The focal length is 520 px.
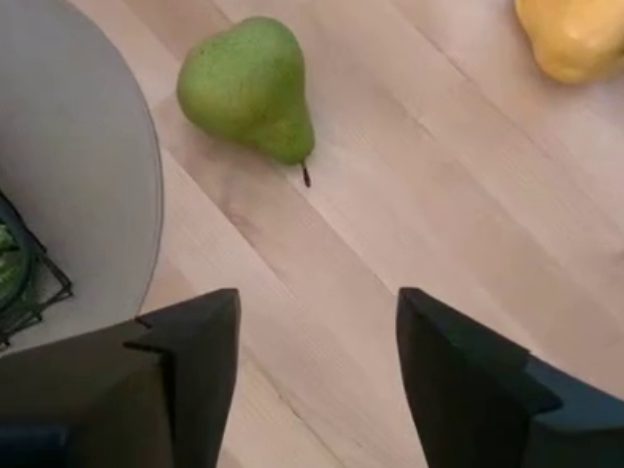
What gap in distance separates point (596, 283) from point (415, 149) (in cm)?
14.6

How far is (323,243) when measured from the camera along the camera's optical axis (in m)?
0.340

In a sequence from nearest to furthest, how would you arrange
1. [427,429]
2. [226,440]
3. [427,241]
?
[427,429], [226,440], [427,241]

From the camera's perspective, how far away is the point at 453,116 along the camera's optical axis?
1.185ft

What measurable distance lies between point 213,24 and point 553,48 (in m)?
0.228

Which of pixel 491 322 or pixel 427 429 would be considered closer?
pixel 427 429

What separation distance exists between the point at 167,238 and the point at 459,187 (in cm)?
19.8

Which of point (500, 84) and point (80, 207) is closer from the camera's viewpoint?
point (80, 207)

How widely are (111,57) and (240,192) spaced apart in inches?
5.37

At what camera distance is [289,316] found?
0.331 metres

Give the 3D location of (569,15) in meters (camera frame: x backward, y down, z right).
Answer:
(-0.324, -0.135, 0.157)

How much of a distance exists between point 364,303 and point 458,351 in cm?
25.8

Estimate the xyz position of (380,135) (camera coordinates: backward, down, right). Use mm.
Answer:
(-356, -68, 46)

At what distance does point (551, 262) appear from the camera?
1.143 ft

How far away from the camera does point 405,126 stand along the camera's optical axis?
1.175 ft

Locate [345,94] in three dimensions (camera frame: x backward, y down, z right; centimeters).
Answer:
(-35.9, -9.7, 2.2)

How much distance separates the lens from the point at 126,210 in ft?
1.101

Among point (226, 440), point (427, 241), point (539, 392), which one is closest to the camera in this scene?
point (539, 392)

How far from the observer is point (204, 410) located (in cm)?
7.6

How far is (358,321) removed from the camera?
33.3 cm

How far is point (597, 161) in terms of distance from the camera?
14.27 inches

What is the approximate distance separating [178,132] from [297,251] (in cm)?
11.6

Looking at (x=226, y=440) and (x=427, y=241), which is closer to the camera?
(x=226, y=440)
